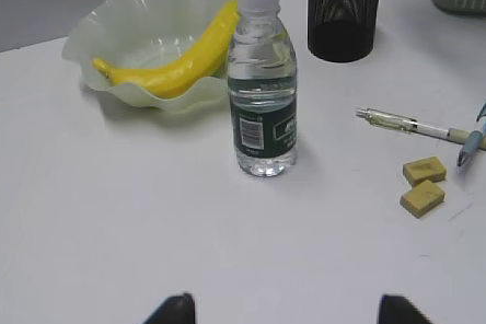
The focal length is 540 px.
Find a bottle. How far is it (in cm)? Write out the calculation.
Location: (262, 71)
Edges: (228, 76), (296, 76)
Span in the image = 296 − 228 = 68 px
True span ≈ 5.4 cm
Distance = focal length × true span / span in the image = 540 × 5.4 / 68 = 42.9 cm
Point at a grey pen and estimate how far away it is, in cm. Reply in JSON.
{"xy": [378, 118], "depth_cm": 53.6}
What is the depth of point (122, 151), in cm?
52.2
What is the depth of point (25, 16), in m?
0.638
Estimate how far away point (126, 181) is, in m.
0.495
